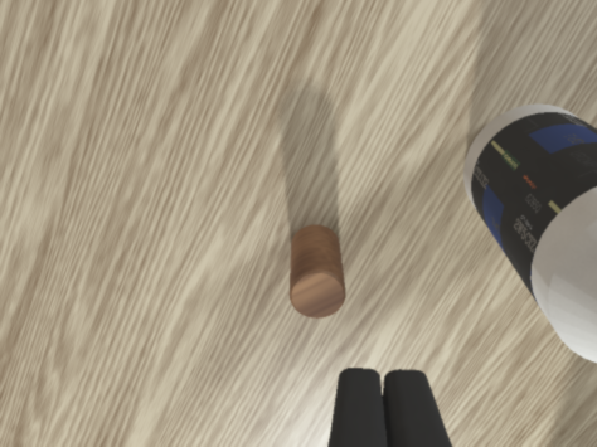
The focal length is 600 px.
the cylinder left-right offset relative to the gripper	16 mm left.
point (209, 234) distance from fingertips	215 mm.
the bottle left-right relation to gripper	Right.
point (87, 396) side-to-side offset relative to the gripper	150 mm left.
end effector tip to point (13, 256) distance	266 mm.
